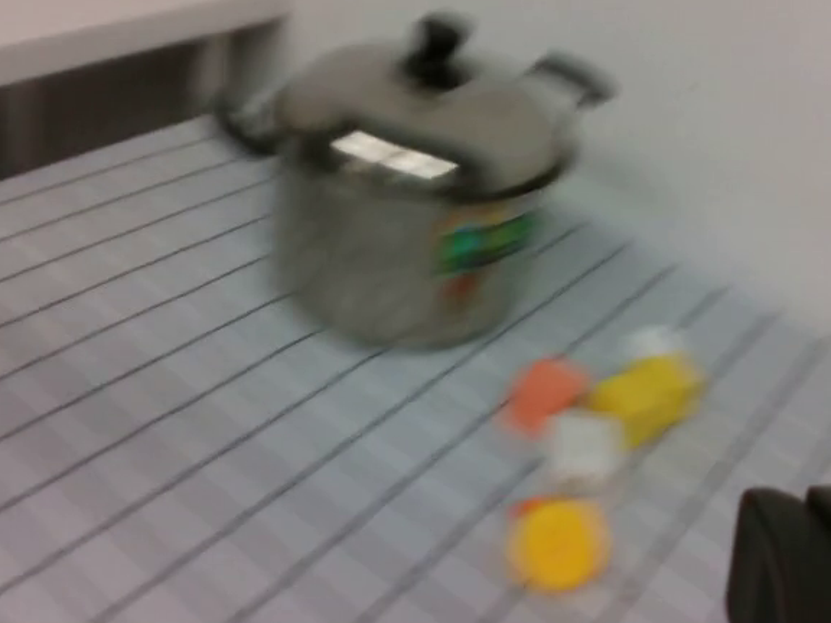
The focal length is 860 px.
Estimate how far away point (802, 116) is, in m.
0.692
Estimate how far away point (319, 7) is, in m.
0.947
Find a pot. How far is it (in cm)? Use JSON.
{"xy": [383, 277], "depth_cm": 56.9}
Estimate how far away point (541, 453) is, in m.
0.552
